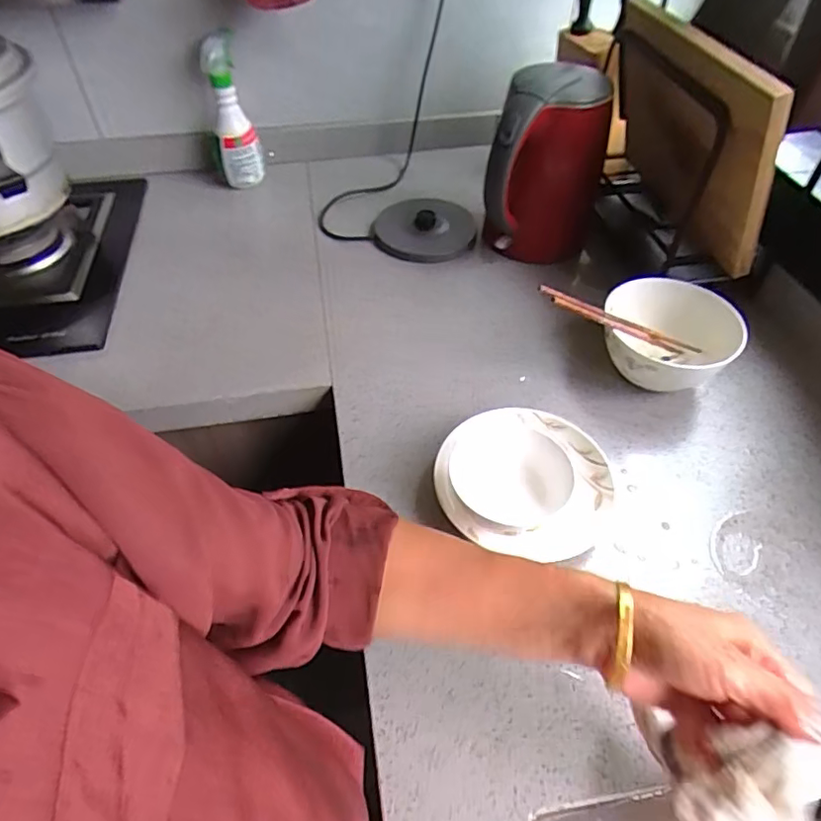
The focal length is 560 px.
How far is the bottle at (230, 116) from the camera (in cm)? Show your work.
Edges: (205, 37), (249, 188)
Physical span ≈ 26.5 cm
Span in pixels = sqrt((249 - 205)^2 + (188 - 37)^2) = 157 px
Distance from the camera = focal length * physical span / span in pixels = 560 * 26.5 / 157 = 94.5 cm
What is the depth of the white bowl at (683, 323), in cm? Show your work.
Edges: (603, 334), (748, 334)
Physical span ≈ 17.4 cm
Span in pixels = 748 - 603 = 145 px
Distance from the camera = focal length * physical span / span in pixels = 560 * 17.4 / 145 = 67.2 cm
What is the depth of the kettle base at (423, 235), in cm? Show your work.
Edges: (370, 232), (477, 232)
Physical span ≈ 17.6 cm
Span in pixels = 477 - 370 = 107 px
Distance from the camera = focal length * physical span / span in pixels = 560 * 17.6 / 107 = 92.1 cm
